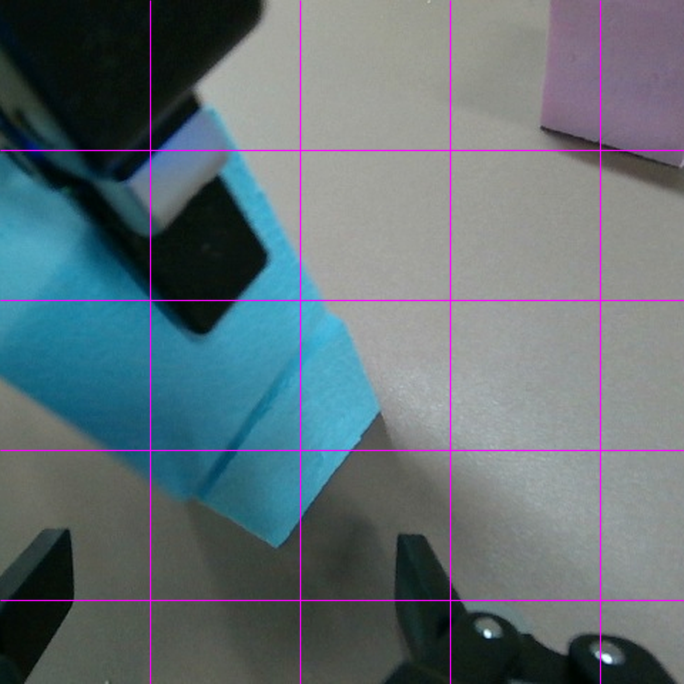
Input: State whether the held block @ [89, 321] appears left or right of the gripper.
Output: Left
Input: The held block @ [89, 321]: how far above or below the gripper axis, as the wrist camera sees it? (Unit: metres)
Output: Up: 0.071 metres
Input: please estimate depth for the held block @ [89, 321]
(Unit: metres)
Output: 0.101 metres
